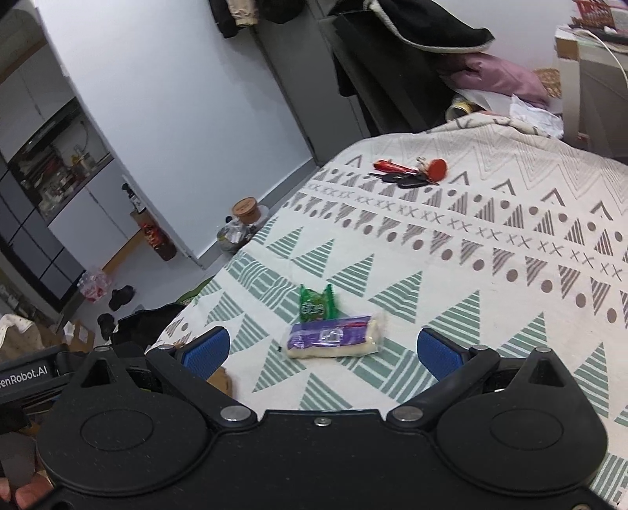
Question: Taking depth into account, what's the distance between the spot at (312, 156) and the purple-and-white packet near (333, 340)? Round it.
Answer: 1.58 m

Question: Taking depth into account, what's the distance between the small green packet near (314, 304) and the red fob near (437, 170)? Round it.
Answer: 0.31 m

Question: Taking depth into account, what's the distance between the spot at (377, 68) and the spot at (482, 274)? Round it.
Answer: 0.51 m

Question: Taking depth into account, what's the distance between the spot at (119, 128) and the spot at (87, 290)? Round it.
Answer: 1.46 m

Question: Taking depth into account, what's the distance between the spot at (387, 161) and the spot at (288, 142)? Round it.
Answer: 1.17 m

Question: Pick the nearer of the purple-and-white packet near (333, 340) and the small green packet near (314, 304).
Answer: the purple-and-white packet

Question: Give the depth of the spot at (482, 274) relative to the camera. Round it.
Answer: 0.31 m

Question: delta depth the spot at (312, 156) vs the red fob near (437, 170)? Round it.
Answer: 1.26 m

